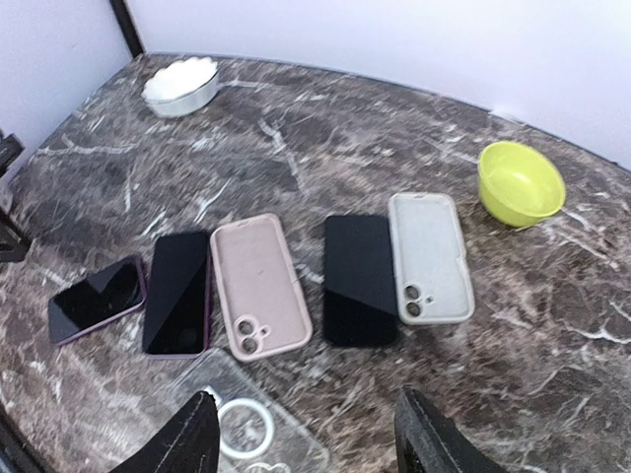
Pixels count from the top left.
Depth reading at the spot at x=68, y=97, in mm? Roughly is fine. Answer: 594
Depth reading at the spot at x=197, y=339, in mm? Roughly is fine. Answer: 306
Depth reading at the spot at x=350, y=287, in mm? Roughly is fine. Answer: 322
Depth reading at the spot at x=236, y=107, in mm? Roughly is fine. Answer: 503
Depth reading at the spot at x=388, y=36, in mm? Roughly is fine. Answer: 479
Depth reading at the spot at x=345, y=41, in mm? Roughly is fine. Answer: 520
